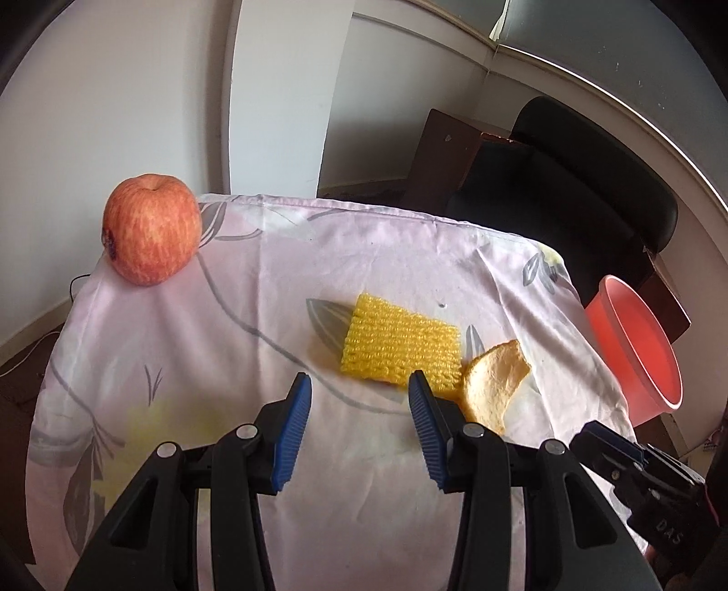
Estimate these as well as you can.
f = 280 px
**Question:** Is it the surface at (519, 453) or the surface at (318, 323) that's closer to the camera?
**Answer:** The surface at (519, 453).

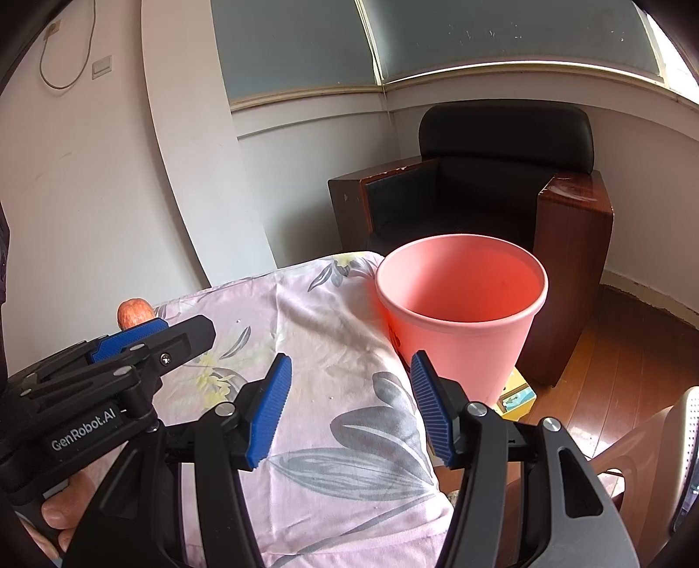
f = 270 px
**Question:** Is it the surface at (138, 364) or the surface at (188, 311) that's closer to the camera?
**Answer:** The surface at (138, 364).

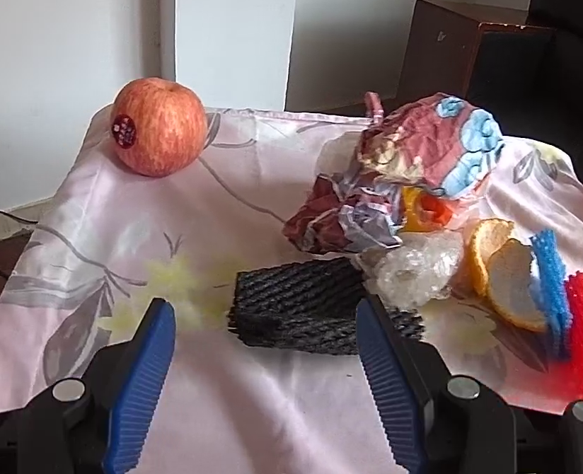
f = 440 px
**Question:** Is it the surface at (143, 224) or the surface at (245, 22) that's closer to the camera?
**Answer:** The surface at (143, 224).

